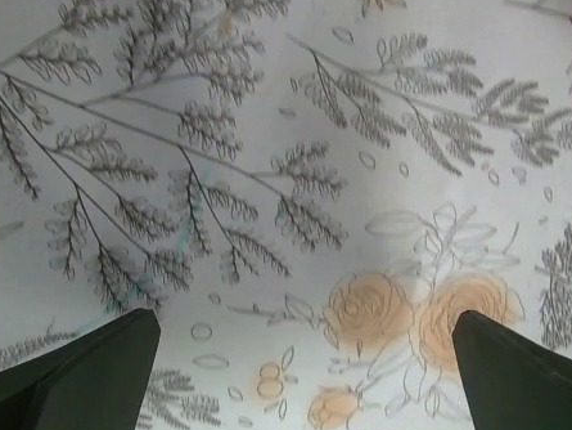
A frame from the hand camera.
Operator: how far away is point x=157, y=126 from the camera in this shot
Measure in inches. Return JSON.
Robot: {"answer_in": 5.6}
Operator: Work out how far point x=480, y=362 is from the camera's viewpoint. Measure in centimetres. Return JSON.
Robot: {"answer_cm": 12.6}
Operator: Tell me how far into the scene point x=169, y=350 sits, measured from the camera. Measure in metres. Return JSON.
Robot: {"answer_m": 0.156}
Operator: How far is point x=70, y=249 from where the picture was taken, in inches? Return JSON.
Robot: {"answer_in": 5.6}
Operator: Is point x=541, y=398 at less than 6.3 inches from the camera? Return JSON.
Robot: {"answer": true}
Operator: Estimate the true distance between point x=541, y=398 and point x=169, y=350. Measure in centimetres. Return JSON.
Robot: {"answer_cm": 10.9}
